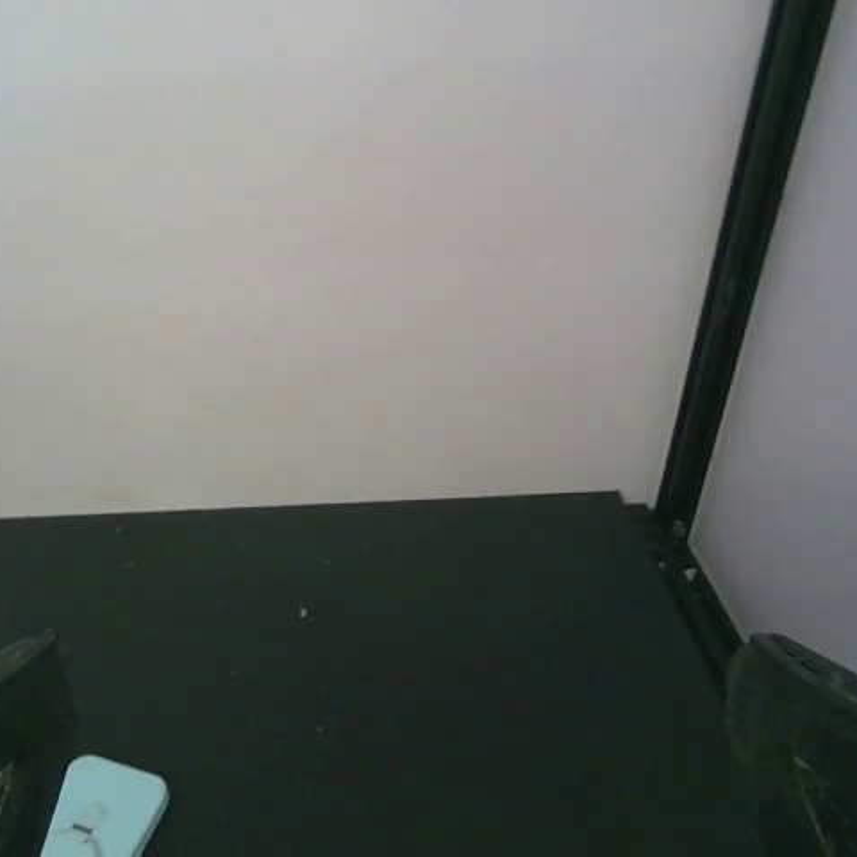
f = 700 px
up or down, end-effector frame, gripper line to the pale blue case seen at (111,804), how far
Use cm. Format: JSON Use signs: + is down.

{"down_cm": 33.7}

